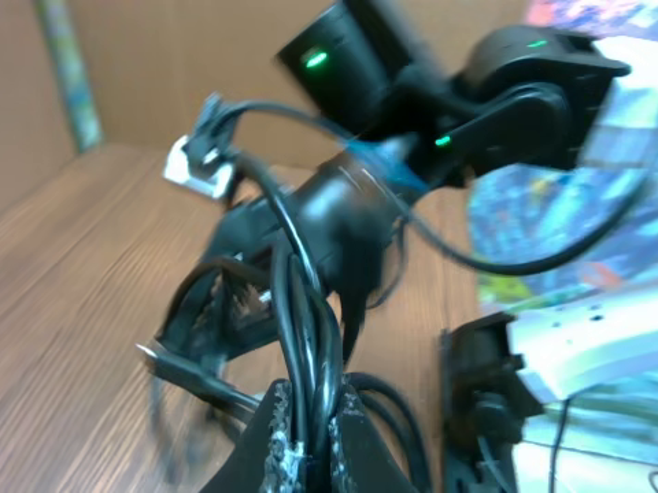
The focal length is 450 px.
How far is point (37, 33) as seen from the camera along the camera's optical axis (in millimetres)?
777

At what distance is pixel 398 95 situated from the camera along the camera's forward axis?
0.249 meters

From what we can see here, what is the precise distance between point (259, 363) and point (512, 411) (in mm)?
299

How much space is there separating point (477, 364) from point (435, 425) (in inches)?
6.39

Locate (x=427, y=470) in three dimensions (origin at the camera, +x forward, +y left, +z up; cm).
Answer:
(44.7, -9.8, -22.5)

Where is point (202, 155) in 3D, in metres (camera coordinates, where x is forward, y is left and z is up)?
(0.252, 0.072, 0.052)

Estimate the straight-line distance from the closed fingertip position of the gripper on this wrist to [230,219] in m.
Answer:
0.127

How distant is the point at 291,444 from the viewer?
0.076 m

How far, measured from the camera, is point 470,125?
0.231 meters

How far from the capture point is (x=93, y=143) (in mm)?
973

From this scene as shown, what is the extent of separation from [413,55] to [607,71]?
9.5 cm

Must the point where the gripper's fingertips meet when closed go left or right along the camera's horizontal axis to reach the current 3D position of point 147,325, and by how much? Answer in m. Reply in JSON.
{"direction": "left", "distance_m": 0.237}

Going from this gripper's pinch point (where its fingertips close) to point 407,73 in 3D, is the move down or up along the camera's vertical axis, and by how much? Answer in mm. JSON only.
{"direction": "up", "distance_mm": 129}

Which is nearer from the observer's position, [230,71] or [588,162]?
[588,162]

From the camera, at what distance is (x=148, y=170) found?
2.940 feet

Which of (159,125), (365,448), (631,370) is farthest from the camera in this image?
(159,125)

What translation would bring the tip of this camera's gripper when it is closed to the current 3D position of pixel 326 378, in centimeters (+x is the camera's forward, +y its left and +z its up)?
(-1.0, -0.2, 0.9)

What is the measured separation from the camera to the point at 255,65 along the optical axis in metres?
0.819

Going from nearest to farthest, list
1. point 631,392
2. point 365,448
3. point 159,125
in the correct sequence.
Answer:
point 365,448
point 159,125
point 631,392

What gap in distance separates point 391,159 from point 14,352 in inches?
21.23

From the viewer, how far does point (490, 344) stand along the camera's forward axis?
0.381 meters

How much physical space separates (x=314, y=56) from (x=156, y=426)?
41.7 cm

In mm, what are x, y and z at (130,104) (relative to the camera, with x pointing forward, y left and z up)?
(919, 413, 296)

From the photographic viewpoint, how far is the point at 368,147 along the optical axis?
260mm

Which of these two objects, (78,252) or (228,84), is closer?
(78,252)

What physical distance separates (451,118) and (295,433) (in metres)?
0.202

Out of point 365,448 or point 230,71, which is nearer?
point 365,448
